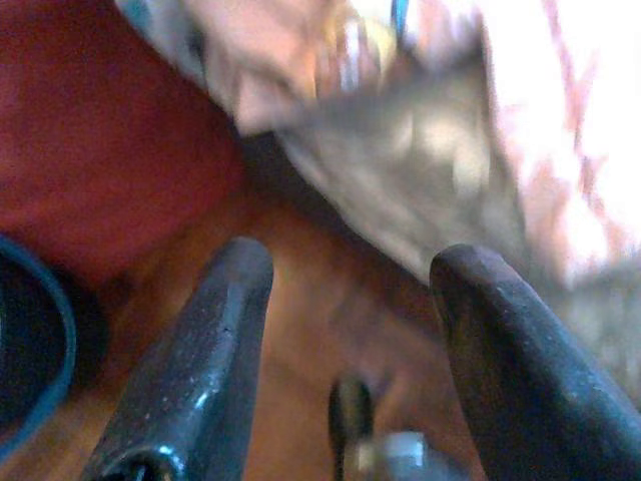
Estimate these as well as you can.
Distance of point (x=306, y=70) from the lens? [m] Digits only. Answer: 0.266
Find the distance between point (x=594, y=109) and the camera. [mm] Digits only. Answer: 281
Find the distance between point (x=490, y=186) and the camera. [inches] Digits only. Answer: 12.6
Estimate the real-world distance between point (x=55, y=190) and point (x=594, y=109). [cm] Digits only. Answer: 52.3
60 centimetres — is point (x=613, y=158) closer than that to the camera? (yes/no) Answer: Yes
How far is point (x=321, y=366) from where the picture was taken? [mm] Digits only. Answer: 678
